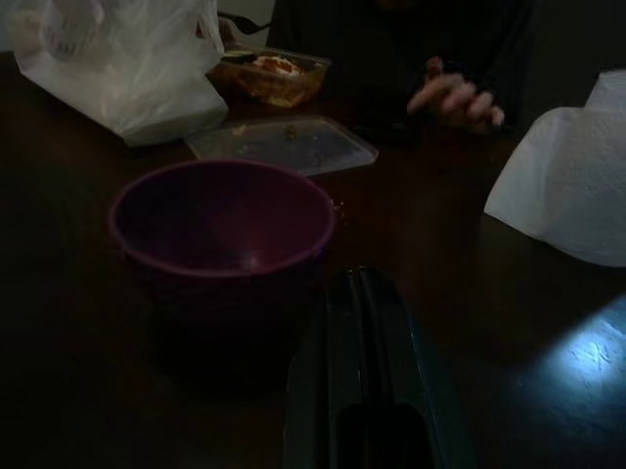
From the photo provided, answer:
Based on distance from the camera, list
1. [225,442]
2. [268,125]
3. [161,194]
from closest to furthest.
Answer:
[225,442]
[161,194]
[268,125]

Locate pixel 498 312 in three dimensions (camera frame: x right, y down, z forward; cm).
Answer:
(10.6, 4.8, 22.5)

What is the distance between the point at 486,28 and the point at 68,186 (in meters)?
0.552

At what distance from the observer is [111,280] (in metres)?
0.214

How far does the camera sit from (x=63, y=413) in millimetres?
152

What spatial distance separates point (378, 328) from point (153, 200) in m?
0.150

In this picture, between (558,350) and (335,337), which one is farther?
(558,350)

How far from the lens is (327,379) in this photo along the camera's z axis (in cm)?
6.9

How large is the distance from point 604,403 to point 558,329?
43 mm

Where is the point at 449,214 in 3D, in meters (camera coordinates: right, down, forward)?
(0.108, -0.010, 0.312)

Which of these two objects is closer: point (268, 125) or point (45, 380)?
point (45, 380)

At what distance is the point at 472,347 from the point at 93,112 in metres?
0.340

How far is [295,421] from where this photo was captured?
0.063 metres

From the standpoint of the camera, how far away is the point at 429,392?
0.067m

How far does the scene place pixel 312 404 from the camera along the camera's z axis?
6.6 centimetres

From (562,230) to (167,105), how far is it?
12.92 inches

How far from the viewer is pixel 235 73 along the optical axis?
1.569 ft

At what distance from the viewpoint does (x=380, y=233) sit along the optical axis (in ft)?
0.926

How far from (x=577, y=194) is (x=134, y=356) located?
286 mm

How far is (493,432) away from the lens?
0.538ft

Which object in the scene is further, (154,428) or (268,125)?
(268,125)

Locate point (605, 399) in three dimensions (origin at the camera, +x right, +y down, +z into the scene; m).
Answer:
(0.138, 0.081, 0.185)

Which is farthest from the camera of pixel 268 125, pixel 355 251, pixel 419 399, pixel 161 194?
pixel 268 125
